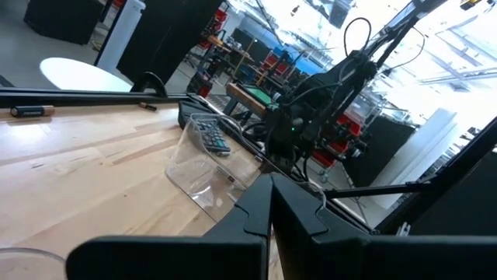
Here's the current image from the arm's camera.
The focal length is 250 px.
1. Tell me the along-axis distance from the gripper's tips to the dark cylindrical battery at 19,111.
Around 222 mm
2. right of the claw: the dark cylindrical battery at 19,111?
No
